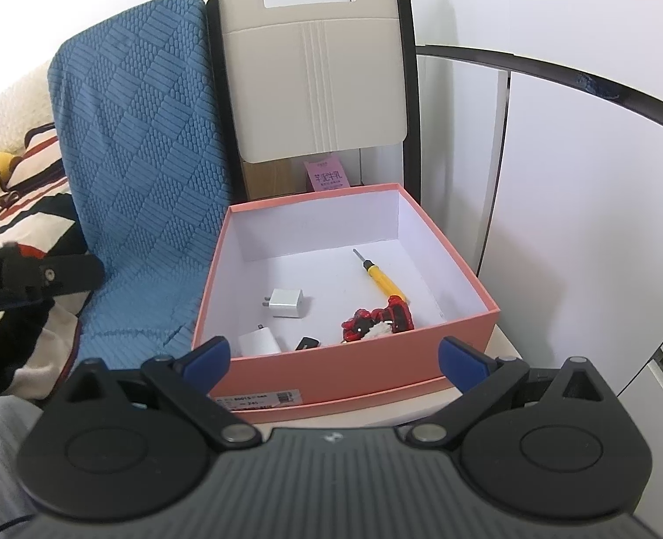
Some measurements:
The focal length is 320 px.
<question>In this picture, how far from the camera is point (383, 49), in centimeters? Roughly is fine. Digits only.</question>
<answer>45</answer>
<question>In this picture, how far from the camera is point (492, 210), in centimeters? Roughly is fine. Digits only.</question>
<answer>51</answer>
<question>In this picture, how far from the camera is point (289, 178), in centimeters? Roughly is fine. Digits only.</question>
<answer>109</answer>
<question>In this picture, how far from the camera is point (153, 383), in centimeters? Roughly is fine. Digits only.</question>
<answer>7</answer>
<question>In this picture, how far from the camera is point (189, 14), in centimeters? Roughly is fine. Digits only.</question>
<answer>36</answer>
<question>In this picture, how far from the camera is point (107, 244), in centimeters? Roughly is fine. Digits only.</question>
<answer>57</answer>
